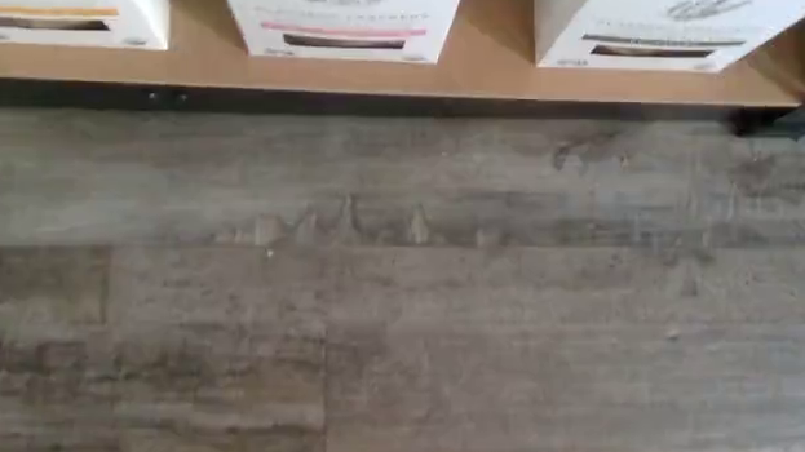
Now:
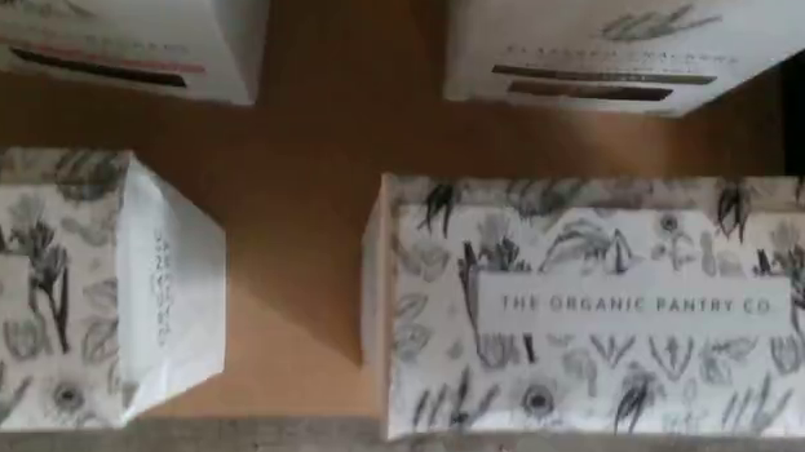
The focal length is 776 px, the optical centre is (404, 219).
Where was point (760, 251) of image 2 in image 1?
out of view
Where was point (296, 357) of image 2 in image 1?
[487, 55]
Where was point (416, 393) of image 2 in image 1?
out of view
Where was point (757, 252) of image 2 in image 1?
out of view
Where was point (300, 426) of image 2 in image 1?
[471, 139]
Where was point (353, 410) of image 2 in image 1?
[528, 93]
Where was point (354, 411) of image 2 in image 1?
[529, 94]
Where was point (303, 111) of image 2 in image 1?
out of view
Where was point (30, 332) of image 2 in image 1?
out of view
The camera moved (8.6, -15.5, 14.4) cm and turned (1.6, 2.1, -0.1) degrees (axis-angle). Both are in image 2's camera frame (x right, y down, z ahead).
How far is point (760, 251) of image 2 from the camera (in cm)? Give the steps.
Same point in image 1: out of view, so can't triangulate
Estimated depth ≈ 19.2 cm
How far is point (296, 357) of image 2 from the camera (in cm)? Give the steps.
Same point in image 1: (487, 55)
Lens distortion: small
Without the rotation = (487, 55) rotated by (-1.6, -2.1, 0.1) degrees = (458, 78)
Shift in y = 78 − 357 = -279 px
Pixels from centre = 78 − 219 = -141 px
Depth = (focal length × move down − pixels from centre × move ahead) ÷ shift = (776 × (-15.5) − (-141) × 14.4) ÷ (-279) = (-12028 − (-2030.4)) ÷ (-279) = -9997.6 ÷ (-279) = 35.8 cm
